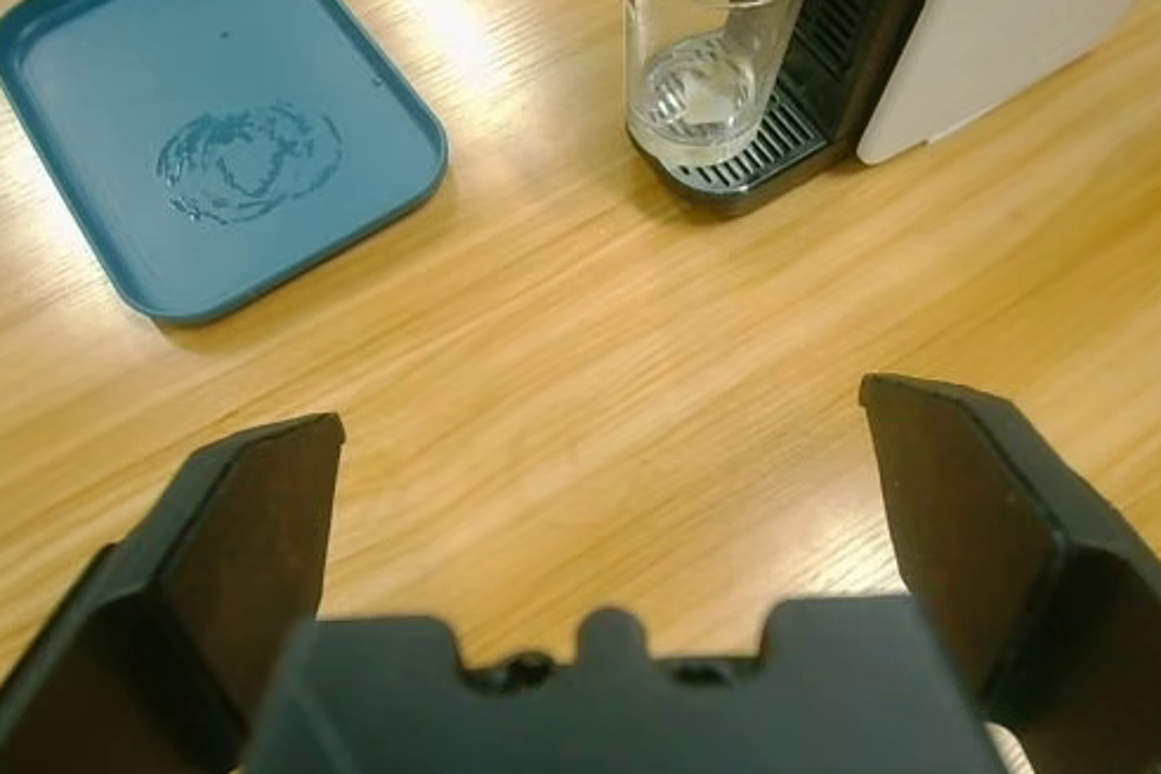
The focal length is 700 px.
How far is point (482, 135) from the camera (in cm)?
36.2
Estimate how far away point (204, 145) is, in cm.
35.6
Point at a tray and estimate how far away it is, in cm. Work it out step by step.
Pixel: (213, 105)
Edges: (62, 195), (359, 25)
Apparent size = √((359 - 62)² + (195 - 25)²) = 342 px
Physical size ≈ 17.3 cm
Depth = focal length × physical size / apparent size = 700 × 17.3 / 342 = 35.4 cm
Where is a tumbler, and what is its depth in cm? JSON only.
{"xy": [718, 10], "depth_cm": 24.9}
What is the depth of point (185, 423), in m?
0.311
